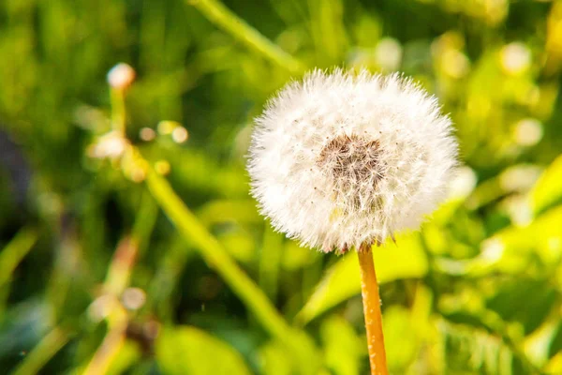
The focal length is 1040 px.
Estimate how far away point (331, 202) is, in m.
0.224
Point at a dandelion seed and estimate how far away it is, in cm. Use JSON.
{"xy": [349, 157], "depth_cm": 22.7}
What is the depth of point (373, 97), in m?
0.234
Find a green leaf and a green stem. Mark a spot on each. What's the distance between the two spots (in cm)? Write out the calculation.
Green leaf: pixel (349, 274), depth ≈ 27.9 cm
Green stem: pixel (232, 275), depth ≈ 29.8 cm
Offset across the image ≈ 3.2 cm
Depth offset = 29.8 - 27.9 = 1.9 cm
Straight-line distance = √(offset across the image² + depth offset²) = √(3.2² + 1.9²) = 3.7 cm
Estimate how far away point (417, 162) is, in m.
0.225
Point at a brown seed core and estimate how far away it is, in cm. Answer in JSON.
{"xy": [352, 162], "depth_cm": 22.6}
